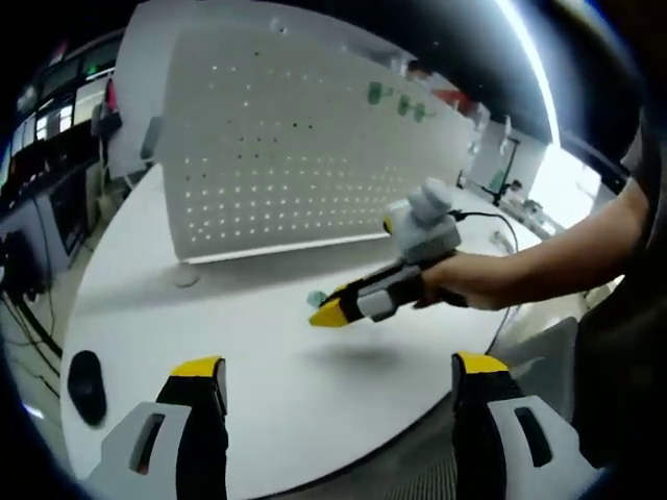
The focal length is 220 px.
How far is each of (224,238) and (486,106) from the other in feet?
18.863

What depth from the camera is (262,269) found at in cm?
36.3

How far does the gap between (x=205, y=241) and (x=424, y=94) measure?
506mm

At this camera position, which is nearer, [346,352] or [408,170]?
[346,352]

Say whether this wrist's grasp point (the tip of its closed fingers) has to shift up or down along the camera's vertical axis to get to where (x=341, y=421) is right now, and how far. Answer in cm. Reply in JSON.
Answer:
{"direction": "down", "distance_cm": 13.0}

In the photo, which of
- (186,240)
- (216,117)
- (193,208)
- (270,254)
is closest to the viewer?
(216,117)

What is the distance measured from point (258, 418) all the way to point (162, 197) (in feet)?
2.061

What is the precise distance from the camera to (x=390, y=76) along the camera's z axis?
29.0 centimetres

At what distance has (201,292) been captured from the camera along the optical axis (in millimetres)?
287

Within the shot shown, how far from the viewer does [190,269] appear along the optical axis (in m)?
0.313

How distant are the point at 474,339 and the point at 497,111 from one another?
18.622ft

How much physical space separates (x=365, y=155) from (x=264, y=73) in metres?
0.234

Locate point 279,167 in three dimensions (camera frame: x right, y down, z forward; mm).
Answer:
(-88, -135, 315)

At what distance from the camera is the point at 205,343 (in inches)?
8.91

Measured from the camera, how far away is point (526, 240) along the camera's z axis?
103.2 cm

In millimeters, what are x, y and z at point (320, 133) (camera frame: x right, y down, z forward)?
(-26, -191, 312)

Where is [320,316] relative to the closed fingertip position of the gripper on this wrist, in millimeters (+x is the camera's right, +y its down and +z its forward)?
(-15, 15, 107)

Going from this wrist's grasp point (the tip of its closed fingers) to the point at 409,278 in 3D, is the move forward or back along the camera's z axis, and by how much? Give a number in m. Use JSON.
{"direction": "forward", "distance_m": 0.078}

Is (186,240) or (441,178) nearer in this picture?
(186,240)

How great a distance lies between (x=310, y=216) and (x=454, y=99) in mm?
4911

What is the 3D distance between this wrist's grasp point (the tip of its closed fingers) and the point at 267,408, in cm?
14.6

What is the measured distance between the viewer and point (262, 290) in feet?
1.063

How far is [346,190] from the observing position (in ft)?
1.341

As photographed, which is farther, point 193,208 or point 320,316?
point 193,208

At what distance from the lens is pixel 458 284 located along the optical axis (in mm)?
186

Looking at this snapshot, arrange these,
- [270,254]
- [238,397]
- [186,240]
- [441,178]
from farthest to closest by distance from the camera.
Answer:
[441,178], [270,254], [186,240], [238,397]

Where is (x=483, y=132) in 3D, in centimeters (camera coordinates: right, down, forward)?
(342.9, -286.0, 375.9)
